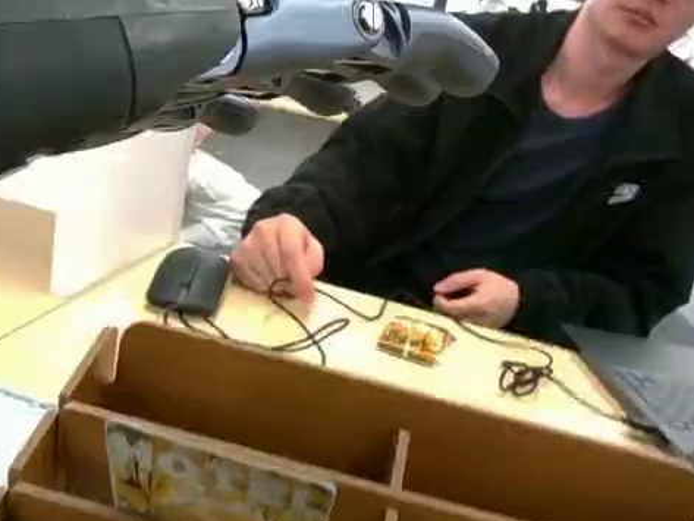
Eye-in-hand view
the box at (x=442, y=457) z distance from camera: 19.9 centimeters
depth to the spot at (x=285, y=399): 20.0 centimeters
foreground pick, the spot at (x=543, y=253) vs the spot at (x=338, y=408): the spot at (x=338, y=408)
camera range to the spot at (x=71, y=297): 48.8 centimeters
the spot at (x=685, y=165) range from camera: 79.9 centimeters
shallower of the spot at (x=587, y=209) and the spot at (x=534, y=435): the spot at (x=534, y=435)
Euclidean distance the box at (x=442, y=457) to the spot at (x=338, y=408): 3.6 centimeters
